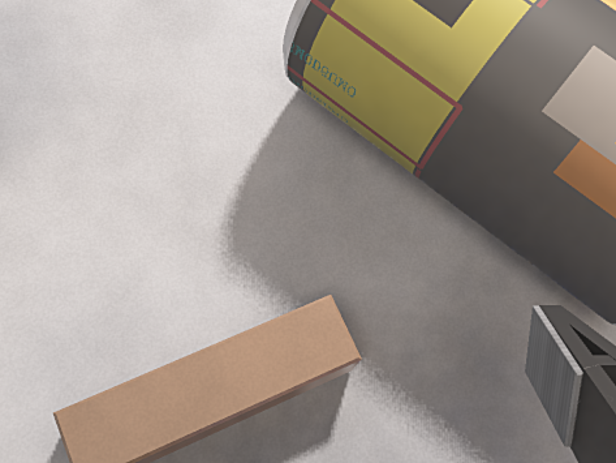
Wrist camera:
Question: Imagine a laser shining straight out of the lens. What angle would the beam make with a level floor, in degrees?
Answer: 69

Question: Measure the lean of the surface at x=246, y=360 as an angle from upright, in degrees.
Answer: 90

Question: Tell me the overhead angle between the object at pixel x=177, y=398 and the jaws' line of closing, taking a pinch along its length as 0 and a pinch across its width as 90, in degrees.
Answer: 24

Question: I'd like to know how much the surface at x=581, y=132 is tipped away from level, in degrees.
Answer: 33

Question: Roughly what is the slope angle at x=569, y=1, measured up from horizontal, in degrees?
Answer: 17

